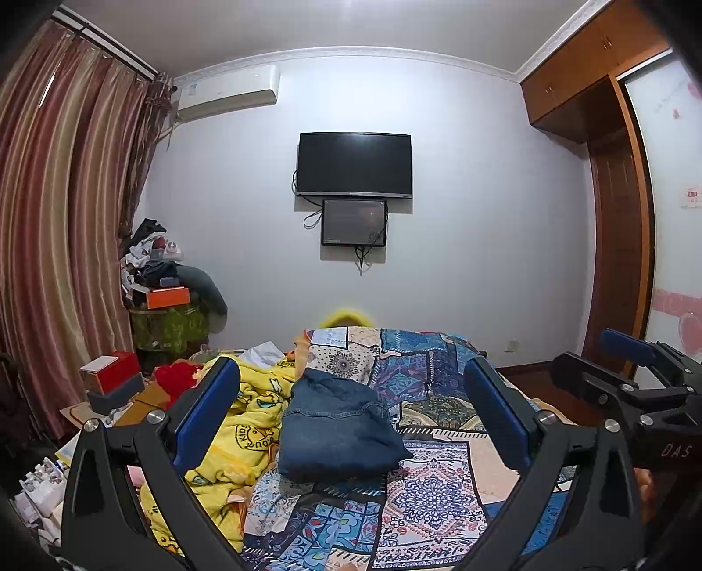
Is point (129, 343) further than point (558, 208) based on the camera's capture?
No

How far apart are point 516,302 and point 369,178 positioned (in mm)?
1382

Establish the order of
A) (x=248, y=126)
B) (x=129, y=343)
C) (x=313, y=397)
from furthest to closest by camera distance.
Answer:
1. (x=248, y=126)
2. (x=129, y=343)
3. (x=313, y=397)

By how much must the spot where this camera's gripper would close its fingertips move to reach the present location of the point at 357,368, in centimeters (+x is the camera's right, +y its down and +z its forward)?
(2.0, 23.9, 70.8)

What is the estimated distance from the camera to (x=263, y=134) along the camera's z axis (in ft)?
5.250

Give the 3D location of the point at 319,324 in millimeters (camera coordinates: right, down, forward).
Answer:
(-212, 270, 1772)

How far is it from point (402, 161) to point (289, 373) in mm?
1403

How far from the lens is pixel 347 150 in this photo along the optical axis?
155.5 centimetres

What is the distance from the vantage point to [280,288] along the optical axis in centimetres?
173.9

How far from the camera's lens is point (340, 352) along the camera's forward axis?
0.868m

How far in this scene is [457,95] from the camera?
1553 mm

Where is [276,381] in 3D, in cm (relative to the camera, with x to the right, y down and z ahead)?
(-20.3, 26.4, 67.4)

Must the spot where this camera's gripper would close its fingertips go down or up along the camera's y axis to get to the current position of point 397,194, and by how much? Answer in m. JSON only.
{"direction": "up", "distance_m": 0.585}

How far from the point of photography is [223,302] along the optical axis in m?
1.678

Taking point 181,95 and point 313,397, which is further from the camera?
point 181,95

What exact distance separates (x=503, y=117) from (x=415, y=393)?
2084mm

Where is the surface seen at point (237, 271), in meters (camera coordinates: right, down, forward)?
(-0.774, -0.081, 1.719)

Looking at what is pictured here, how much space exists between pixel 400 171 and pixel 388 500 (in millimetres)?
1644

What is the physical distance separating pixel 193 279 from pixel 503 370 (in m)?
2.309

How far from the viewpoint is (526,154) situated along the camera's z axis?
1.601 m

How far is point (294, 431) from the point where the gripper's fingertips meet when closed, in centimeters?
41.2

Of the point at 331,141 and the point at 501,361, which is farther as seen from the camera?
the point at 501,361

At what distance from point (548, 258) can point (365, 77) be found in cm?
194.7

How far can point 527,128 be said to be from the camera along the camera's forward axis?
5.153 ft

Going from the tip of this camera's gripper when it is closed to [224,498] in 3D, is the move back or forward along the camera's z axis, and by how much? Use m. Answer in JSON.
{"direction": "forward", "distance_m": 0.202}

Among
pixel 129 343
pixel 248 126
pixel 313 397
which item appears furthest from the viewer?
pixel 248 126

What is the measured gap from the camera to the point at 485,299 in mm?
1746
